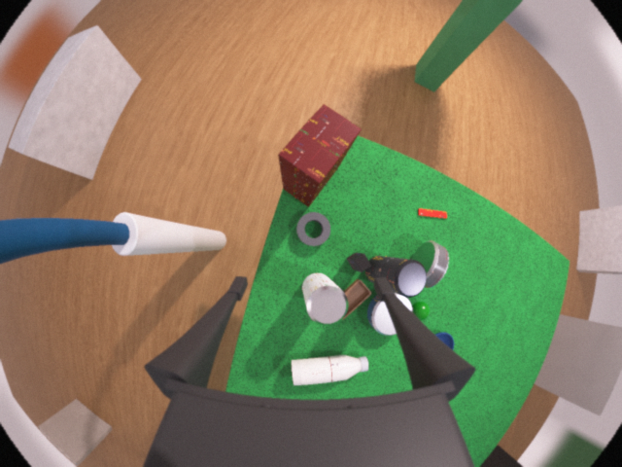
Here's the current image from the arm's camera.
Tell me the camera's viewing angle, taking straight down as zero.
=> ~6°.
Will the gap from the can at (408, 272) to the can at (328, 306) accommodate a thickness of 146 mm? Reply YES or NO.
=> NO.
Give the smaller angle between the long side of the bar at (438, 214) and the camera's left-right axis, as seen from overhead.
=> ~3°.
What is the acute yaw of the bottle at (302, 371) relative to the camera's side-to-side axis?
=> ~4°.
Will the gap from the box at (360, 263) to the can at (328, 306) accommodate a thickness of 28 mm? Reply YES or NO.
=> YES.
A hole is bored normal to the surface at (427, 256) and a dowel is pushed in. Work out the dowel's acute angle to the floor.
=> ~0°.
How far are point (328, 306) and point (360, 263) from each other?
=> ~111 mm.
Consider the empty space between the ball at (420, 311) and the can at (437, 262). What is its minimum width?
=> ~35 mm.
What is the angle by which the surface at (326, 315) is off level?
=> ~0°.
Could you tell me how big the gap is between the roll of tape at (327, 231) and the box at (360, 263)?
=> ~51 mm.
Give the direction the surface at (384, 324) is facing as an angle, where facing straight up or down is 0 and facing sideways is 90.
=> ~0°.
